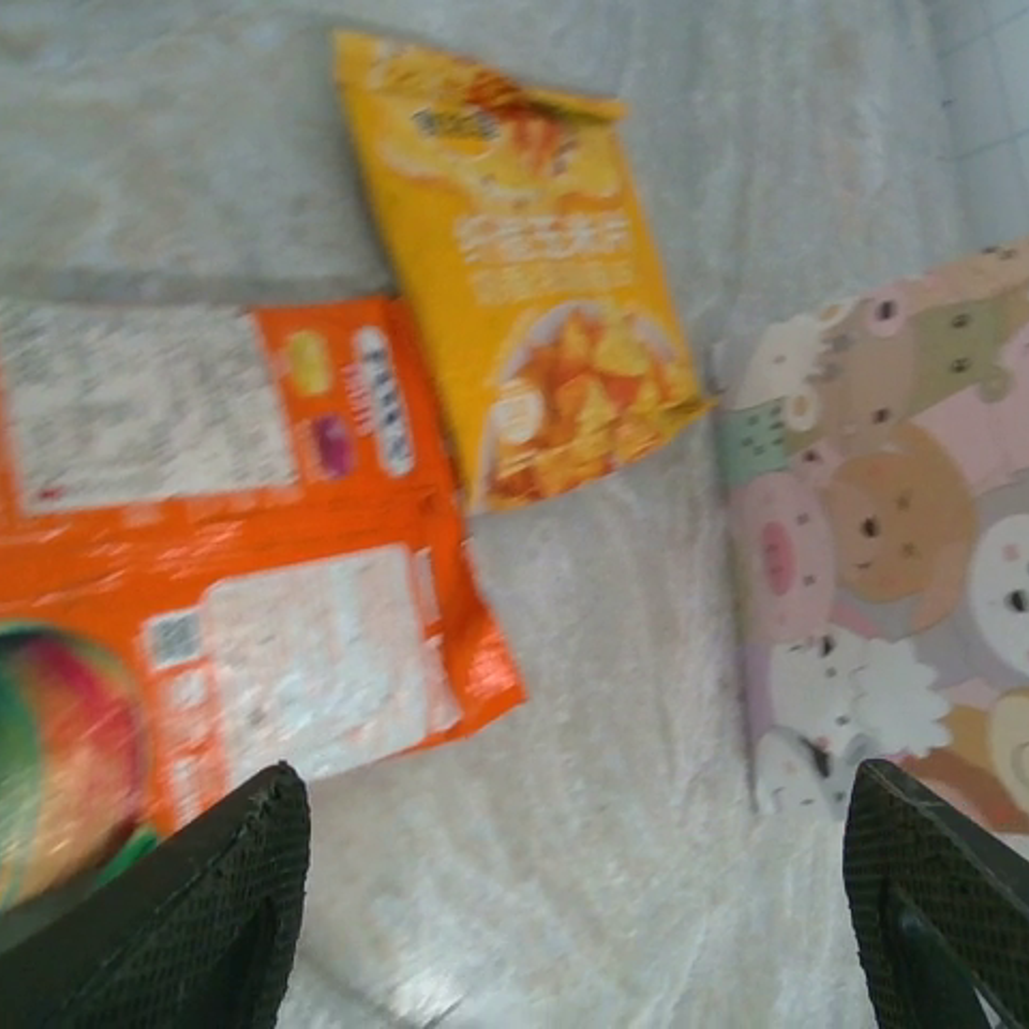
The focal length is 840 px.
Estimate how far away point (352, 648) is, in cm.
21.9
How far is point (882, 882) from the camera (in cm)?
8.4
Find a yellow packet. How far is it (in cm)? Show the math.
Position in the image: (498, 176)
Endpoints: (470, 60), (591, 478)
Size in the image = √((591 − 470)² + (478 − 60)²) = 435 px
Physical size ≈ 14.5 cm
Depth = focal length × physical size / size in the image = 840 × 14.5 / 435 = 28.0 cm
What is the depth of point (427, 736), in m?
0.244
